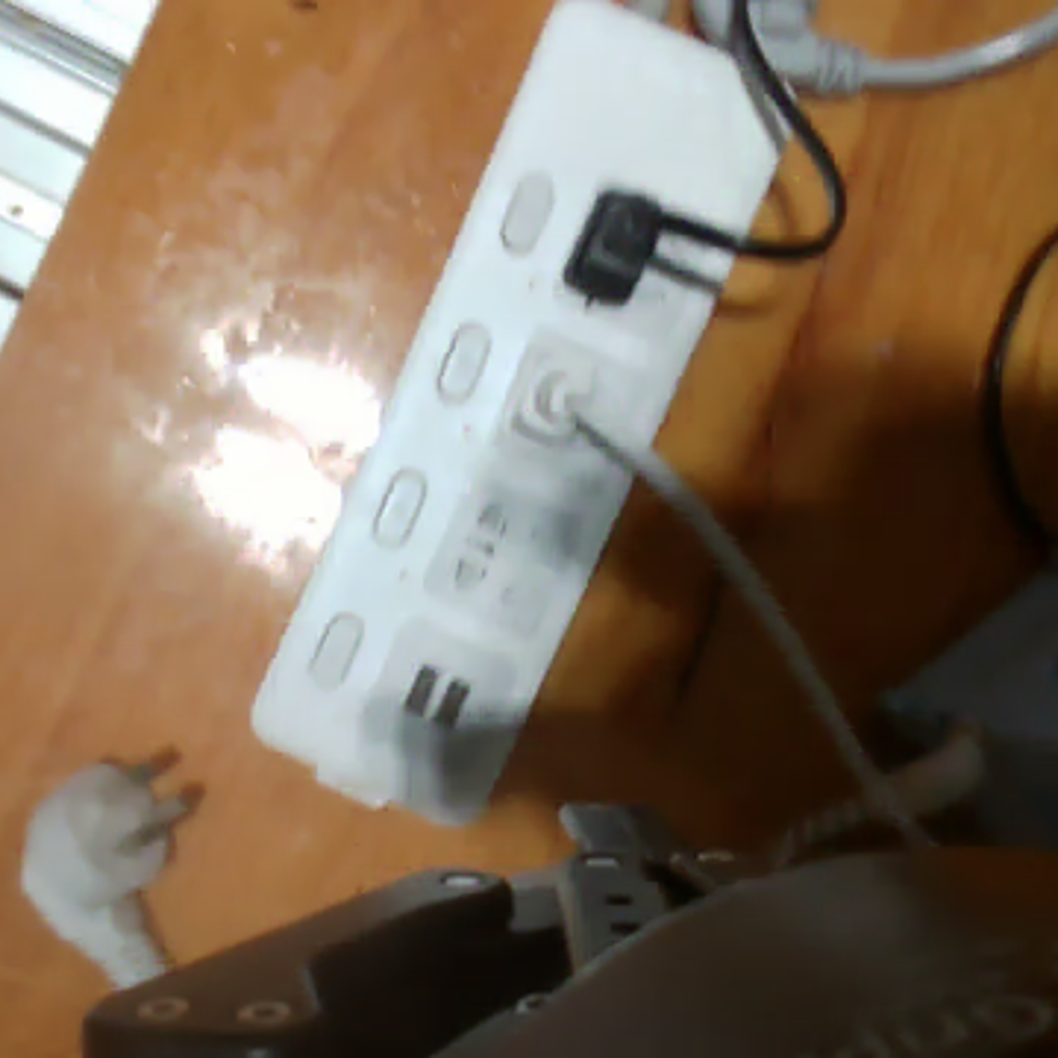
In a y-up frame laid over the photo, is the y component of the offset vector from the grey-white plug at 101,821 toward the black plug at 615,248 positive or negative?
Positive.
If the arm picks up the grey-white plug at 101,821 and sets it down on the black plug at 615,248, is its sideways motion in the image leftward?
No.
To find the black plug at 615,248 in the image after spotting the grey-white plug at 101,821, should I look right or left?
Right.
